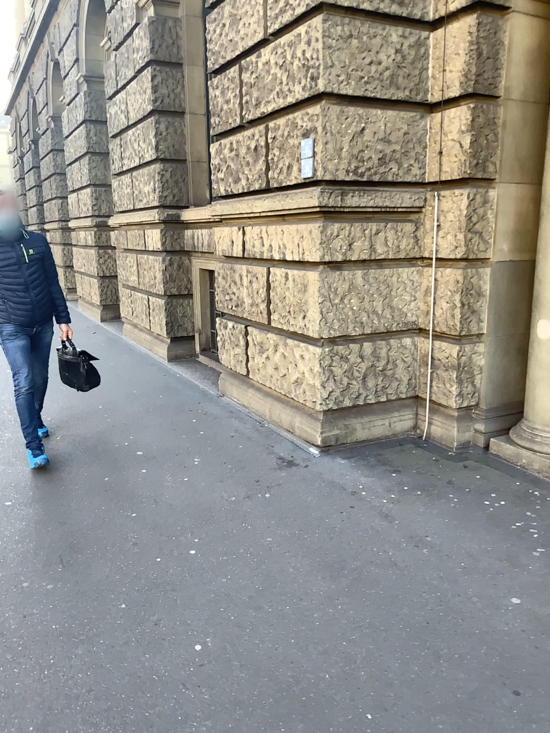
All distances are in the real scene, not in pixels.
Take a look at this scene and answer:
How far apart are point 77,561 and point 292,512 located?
1.13m

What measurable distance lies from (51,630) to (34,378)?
2.15 m

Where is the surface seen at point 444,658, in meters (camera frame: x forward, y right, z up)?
(2.18, 0.61, -1.08)

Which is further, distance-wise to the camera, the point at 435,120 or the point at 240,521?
the point at 435,120

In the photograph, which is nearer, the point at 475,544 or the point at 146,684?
the point at 146,684

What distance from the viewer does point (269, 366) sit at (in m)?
4.73

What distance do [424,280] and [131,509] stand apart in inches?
97.7

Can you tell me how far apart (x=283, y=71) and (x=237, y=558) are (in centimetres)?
316

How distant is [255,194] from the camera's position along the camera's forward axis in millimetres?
4594

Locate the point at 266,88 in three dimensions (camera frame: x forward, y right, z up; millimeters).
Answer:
(4340, -53, 1928)

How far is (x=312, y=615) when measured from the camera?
2426 mm

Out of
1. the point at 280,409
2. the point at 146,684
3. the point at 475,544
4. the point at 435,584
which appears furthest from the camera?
the point at 280,409

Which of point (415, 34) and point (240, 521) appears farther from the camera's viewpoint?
point (415, 34)

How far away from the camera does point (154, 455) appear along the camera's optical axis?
416 centimetres

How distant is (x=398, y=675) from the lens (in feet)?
6.90

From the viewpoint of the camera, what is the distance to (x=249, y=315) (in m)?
4.97

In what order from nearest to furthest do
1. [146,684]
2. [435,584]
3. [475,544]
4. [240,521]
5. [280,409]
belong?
[146,684] → [435,584] → [475,544] → [240,521] → [280,409]

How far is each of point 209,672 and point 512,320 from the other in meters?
3.12

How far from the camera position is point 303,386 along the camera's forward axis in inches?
173

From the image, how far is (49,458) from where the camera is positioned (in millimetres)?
4117

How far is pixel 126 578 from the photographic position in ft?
8.82

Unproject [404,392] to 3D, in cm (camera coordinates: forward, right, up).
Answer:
(452, 97, -25)

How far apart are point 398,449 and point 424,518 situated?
40.0 inches
